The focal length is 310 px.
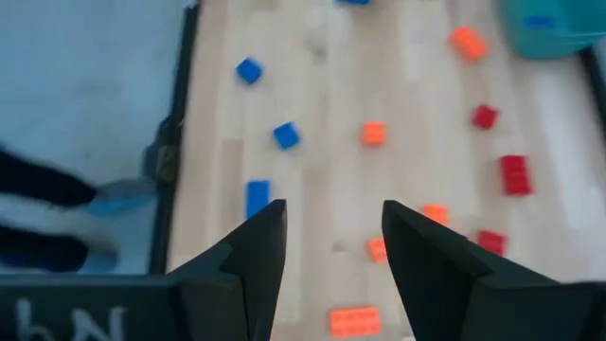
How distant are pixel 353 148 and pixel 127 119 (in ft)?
4.081

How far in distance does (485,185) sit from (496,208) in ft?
0.133

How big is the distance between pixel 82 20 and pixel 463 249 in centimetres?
201.0

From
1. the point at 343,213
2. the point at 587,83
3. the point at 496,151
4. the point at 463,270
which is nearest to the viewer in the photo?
the point at 463,270

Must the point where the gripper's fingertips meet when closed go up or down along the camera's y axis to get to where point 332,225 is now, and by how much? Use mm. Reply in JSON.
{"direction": "down", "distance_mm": 67}

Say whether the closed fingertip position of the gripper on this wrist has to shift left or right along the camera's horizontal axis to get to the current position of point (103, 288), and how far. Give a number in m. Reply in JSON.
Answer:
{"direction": "left", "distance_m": 0.034}

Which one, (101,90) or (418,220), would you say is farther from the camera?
(101,90)

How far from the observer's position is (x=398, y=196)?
48.3 cm

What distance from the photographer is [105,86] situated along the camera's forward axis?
1416 millimetres

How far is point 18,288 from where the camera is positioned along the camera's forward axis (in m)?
0.034

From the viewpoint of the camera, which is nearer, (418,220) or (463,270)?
(463,270)

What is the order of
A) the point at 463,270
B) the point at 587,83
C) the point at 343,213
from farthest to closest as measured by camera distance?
1. the point at 587,83
2. the point at 343,213
3. the point at 463,270

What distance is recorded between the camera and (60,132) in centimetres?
134.2

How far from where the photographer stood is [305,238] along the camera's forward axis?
45.7 cm

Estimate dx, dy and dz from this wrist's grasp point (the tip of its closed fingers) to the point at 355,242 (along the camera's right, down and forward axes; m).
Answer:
(0.069, 0.091, 0.349)

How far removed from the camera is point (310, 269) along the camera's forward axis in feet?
1.459

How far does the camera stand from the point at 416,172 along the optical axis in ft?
1.624

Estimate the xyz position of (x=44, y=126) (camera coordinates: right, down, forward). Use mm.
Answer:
(-1151, -192, 1348)

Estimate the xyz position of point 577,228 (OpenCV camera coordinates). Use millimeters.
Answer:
(437, 94, 481)

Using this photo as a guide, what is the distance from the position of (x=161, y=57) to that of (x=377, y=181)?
1389mm

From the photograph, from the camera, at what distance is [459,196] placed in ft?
1.600

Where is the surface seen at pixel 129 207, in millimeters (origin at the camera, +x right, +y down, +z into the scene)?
(-709, 157, 1245)

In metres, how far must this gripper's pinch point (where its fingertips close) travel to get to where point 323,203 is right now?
0.367

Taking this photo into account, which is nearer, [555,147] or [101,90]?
[555,147]

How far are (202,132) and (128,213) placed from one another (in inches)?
37.38

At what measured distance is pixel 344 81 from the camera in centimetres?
53.8

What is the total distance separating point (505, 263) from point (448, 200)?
0.461 m
